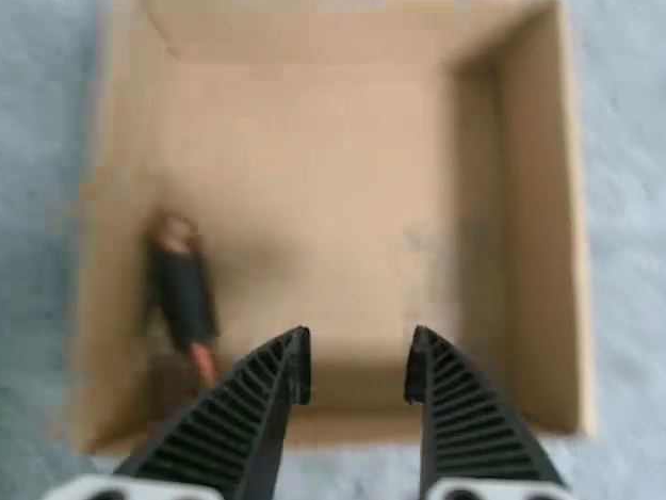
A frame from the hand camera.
### What's nearer the camera in this picture, the point at (262, 123) or the cardboard box located at (531, 209)? Reply in plain English.
The cardboard box located at (531, 209).

### What's nearer the camera in this picture, the black sleeve located at (180, 293) or the point at (348, 62)? Reply in plain English.
The black sleeve located at (180, 293).

### What's nearer the camera in this picture, the point at (529, 274) or the point at (578, 93)? Reply in plain English.
The point at (529, 274).

### What's nearer the camera in this picture, the point at (246, 111) or the point at (530, 206)? Reply in plain English.
The point at (530, 206).

### Depth estimate for the point at (187, 23), please. In centimeters, please. Reply in plain English.
Close to 18.7 cm.

### If you stretched a string from the cardboard box located at (531, 209) straight to the black sleeve located at (180, 293), how long would it be? In centimeters, please. Reply in plain English.
Around 13.0 cm.

